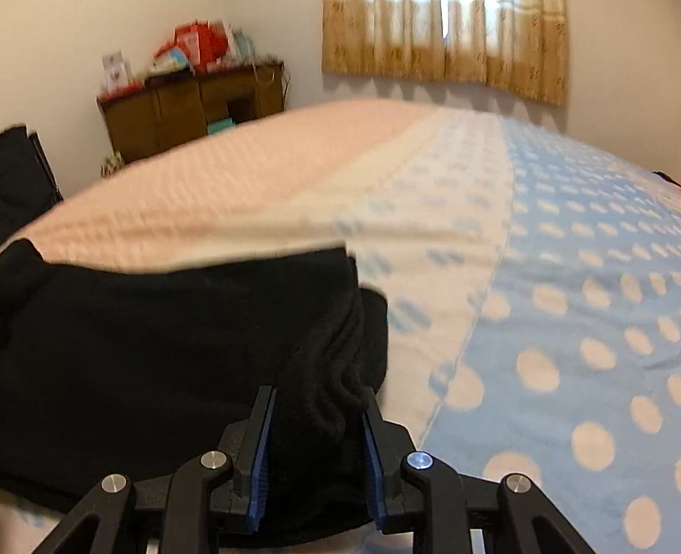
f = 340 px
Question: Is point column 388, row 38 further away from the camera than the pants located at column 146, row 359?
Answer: yes

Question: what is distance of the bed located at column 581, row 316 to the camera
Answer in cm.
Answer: 19.9 cm

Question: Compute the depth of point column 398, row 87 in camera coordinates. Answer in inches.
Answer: 75.7 in

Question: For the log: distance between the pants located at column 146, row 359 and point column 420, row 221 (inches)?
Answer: 9.8 in

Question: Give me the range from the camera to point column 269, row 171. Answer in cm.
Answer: 41.3 cm

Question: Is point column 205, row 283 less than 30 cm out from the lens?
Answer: yes

